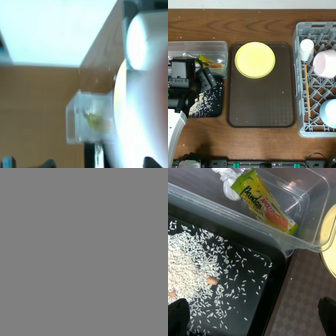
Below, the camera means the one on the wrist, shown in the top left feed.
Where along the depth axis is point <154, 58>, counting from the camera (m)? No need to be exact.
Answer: Roughly 0.21m from the viewpoint.
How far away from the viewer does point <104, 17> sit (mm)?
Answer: Around 715mm.
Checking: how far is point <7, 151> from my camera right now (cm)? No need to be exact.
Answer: 111cm from the camera.
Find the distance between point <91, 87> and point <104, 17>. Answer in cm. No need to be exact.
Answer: They're about 30cm apart.
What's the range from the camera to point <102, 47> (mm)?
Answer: 768mm or so.
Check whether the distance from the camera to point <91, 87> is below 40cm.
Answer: no
